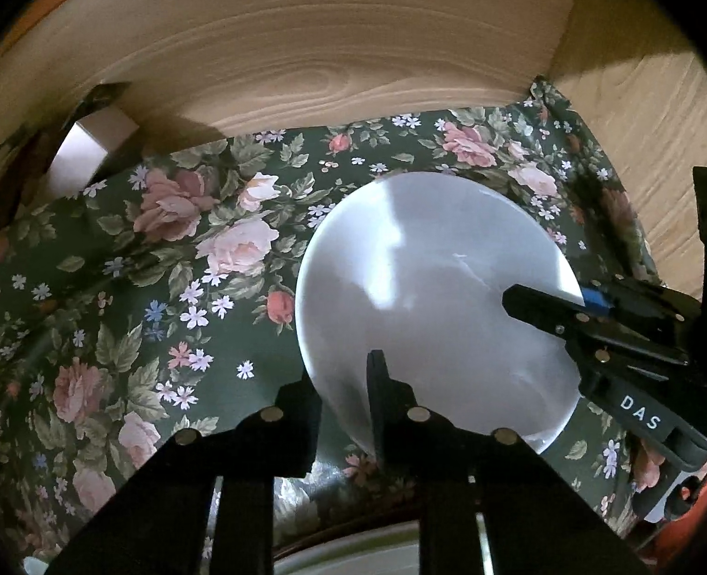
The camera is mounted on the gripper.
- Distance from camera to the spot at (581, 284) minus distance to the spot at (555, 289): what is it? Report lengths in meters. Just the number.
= 0.043
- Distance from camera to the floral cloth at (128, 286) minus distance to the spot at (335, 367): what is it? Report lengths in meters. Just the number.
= 0.036
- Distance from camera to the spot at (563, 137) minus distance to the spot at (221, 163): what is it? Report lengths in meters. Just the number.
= 0.062
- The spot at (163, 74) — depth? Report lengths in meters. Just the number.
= 0.124
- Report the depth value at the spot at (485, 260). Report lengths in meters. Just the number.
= 0.157
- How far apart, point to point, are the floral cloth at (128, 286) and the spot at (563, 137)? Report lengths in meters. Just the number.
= 0.445
